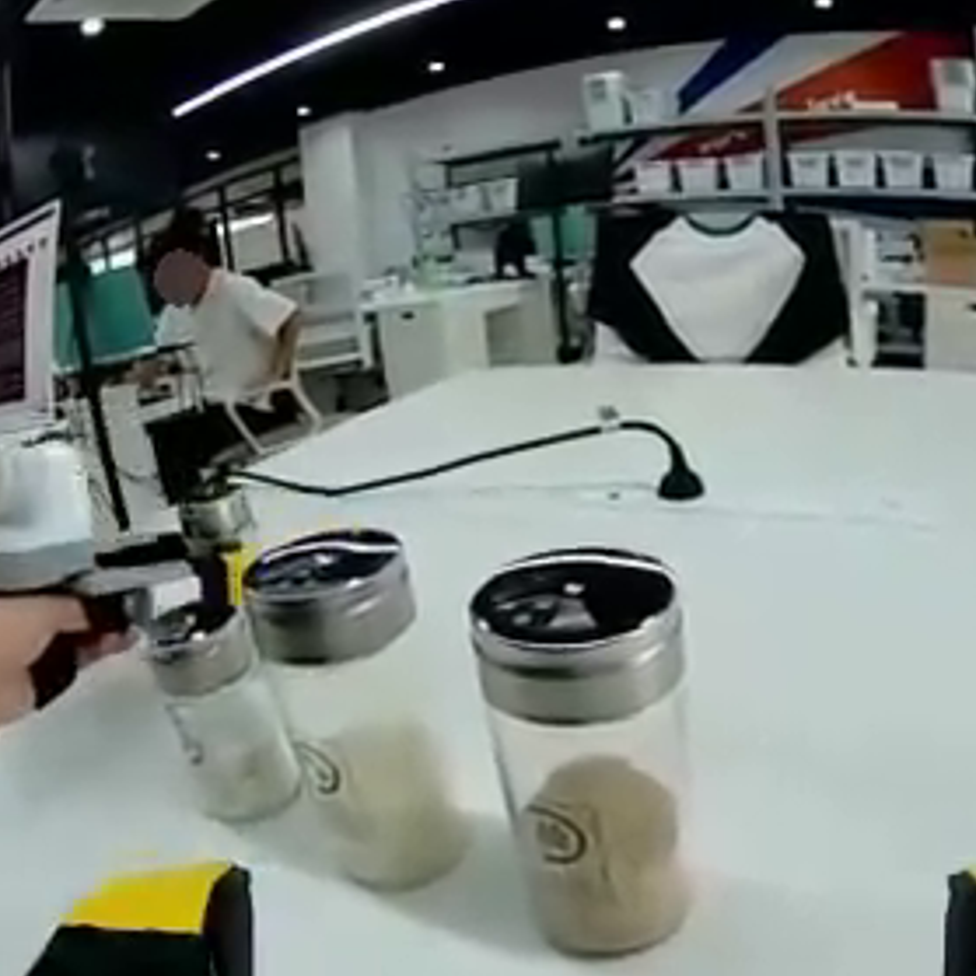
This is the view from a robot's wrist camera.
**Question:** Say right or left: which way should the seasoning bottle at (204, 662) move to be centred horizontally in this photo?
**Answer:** right

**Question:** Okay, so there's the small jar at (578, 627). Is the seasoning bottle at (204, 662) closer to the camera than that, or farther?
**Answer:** farther

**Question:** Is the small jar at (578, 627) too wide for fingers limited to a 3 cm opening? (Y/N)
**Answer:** Y.

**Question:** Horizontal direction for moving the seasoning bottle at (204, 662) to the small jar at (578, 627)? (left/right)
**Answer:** right

